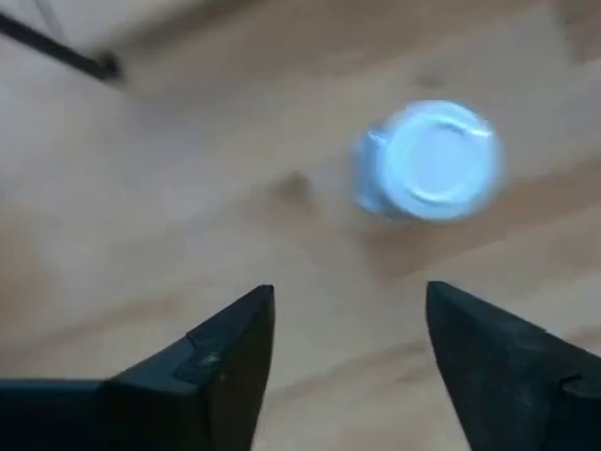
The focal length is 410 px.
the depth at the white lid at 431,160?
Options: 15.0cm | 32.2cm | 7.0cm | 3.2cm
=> 15.0cm
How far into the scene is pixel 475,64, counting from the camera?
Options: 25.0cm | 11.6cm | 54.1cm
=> 25.0cm
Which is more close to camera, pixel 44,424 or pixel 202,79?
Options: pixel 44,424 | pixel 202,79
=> pixel 44,424
